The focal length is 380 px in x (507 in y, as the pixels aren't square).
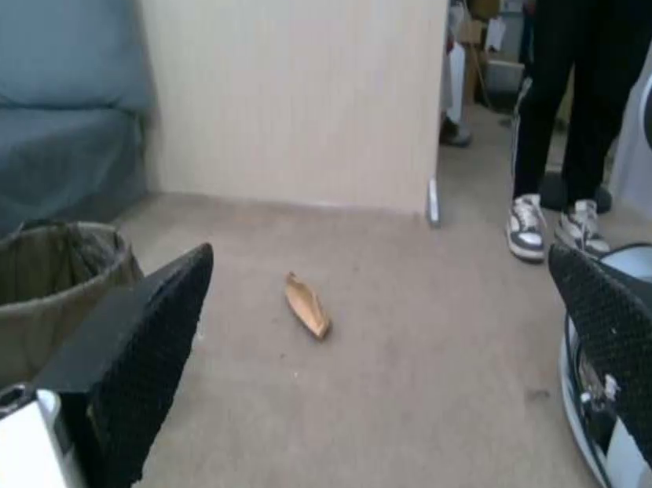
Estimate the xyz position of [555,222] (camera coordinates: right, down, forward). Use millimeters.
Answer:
(916, -65, 1489)

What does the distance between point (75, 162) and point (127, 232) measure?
0.795ft

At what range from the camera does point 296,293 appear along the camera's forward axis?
3.489 feet

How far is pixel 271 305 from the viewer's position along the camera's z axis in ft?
3.51

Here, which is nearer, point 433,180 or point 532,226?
point 532,226

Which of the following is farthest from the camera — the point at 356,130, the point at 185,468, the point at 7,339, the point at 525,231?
the point at 356,130

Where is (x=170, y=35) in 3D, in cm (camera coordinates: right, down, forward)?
(-62.0, -62.5, 157.9)

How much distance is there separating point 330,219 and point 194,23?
2.575 feet

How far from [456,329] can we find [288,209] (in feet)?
2.87

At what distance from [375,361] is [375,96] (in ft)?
3.00

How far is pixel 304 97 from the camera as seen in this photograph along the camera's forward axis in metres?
1.58

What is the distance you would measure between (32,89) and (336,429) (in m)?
1.53

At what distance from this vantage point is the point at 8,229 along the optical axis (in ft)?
3.66

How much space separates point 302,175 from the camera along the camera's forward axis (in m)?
1.69

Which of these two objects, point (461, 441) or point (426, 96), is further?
point (426, 96)

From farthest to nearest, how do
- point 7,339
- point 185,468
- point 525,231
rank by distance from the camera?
point 525,231 > point 185,468 > point 7,339

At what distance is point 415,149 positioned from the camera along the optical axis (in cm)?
157.8

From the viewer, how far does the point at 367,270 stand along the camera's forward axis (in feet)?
4.02

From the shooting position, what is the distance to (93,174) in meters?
1.41

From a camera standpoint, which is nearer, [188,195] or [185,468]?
[185,468]

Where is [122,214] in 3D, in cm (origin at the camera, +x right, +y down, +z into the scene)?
(-82.4, -9.0, 161.3)

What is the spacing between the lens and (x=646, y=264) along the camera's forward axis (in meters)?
0.65

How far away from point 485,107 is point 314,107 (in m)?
2.96
